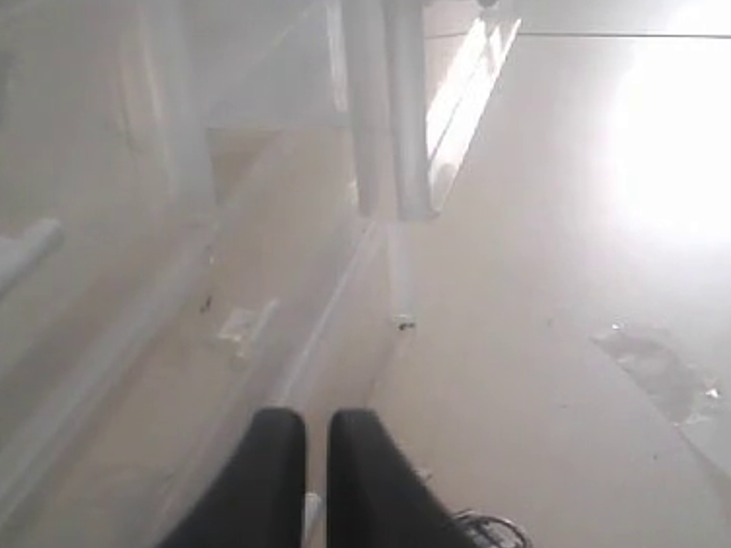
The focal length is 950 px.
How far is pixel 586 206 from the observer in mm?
498

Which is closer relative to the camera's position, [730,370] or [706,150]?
[730,370]

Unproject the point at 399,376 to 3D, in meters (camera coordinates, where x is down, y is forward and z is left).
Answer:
(0.041, 0.385, -0.014)

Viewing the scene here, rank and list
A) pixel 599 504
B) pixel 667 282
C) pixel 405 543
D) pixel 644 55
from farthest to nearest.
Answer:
pixel 644 55 > pixel 667 282 > pixel 599 504 > pixel 405 543

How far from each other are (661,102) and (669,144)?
2.60 inches

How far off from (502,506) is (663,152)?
0.295 metres

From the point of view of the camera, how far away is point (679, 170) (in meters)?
0.525

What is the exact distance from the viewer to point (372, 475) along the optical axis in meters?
0.097

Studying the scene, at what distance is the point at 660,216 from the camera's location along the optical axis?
18.98 inches

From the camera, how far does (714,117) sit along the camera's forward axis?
58.3 centimetres

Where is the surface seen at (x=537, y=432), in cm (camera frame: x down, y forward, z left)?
(5.7, 35.1, -6.2)

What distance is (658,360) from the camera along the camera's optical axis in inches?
15.03

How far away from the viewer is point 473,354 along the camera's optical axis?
0.395 metres

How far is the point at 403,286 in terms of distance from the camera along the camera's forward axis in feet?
1.384

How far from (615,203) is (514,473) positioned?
8.27 inches

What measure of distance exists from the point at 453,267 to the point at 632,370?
107 millimetres

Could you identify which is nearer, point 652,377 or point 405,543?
point 405,543

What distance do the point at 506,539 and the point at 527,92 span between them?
0.402 m

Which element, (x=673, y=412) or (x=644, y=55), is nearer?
(x=673, y=412)

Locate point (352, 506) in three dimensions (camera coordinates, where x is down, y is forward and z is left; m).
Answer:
(0.022, 0.093, 0.001)

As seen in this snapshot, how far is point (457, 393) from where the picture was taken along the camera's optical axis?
1.224 ft

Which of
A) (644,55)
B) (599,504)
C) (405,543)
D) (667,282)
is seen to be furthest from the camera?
(644,55)

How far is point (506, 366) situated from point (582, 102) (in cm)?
29.0
